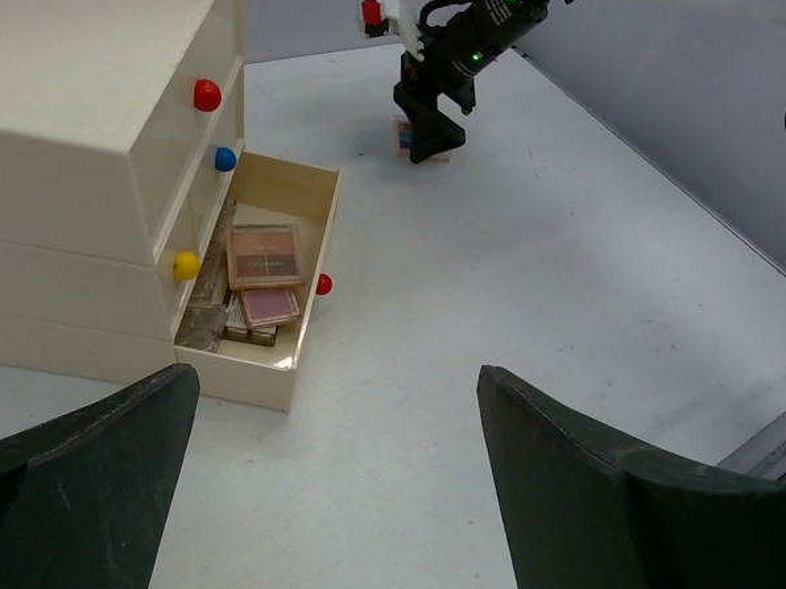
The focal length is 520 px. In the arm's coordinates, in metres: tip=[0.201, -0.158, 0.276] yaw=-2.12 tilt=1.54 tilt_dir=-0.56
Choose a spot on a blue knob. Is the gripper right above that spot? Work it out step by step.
Blue knob: at (224, 156)
Going straight down, the gripper lands at: (279, 569)
Error right in the picture ≈ -0.074 m
Error up in the picture ≈ 0.269 m
Picture right, in the arm's axes = (cos(yaw), sin(yaw)) = (cos(-2.12), sin(-2.12)) = (-0.522, -0.853)
Picture up, in the arm's axes = (-sin(yaw), cos(yaw)) = (0.853, -0.522)
Move = error right × picture right + error up × picture up = -0.074 × (-0.522, -0.853) + 0.269 × (0.853, -0.522) = (0.268, -0.077) m
Target = tip + move = (0.201, -0.158) + (0.268, -0.077) = (0.469, -0.235) m
Length of the move = √(0.268² + (-0.077)²) = 0.279 m
Lined up (within 0.02 m)? 0.279 ≥ 0.02, so no
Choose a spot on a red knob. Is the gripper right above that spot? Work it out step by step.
Red knob: at (207, 92)
Going straight down, the gripper lands at: (279, 569)
Error right in the picture ≈ -0.077 m
Error up in the picture ≈ 0.227 m
Picture right, in the arm's axes = (cos(yaw), sin(yaw)) = (cos(-2.12), sin(-2.12)) = (-0.522, -0.853)
Picture up, in the arm's axes = (-sin(yaw), cos(yaw)) = (0.853, -0.522)
Move = error right × picture right + error up × picture up = -0.077 × (-0.522, -0.853) + 0.227 × (0.853, -0.522) = (0.234, -0.053) m
Target = tip + move = (0.201, -0.158) + (0.234, -0.053) = (0.435, -0.211) m
Length of the move = √(0.234² + (-0.053)²) = 0.240 m
Lined up (within 0.02 m)? 0.240 ≥ 0.02, so no
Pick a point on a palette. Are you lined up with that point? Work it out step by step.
Palette: at (263, 253)
Going straight down, the gripper lands at: (279, 569)
Error right in the picture ≈ -0.040 m
Error up in the picture ≈ 0.252 m
Picture right, in the arm's axes = (cos(yaw), sin(yaw)) = (cos(-2.12), sin(-2.12)) = (-0.522, -0.853)
Picture up, in the arm's axes = (-sin(yaw), cos(yaw)) = (0.853, -0.522)
Move = error right × picture right + error up × picture up = -0.040 × (-0.522, -0.853) + 0.252 × (0.853, -0.522) = (0.236, -0.097) m
Target = tip + move = (0.201, -0.158) + (0.236, -0.097) = (0.437, -0.255) m
Length of the move = √(0.236² + (-0.097)²) = 0.255 m
Lined up (within 0.02 m)? 0.255 ≥ 0.02, so no
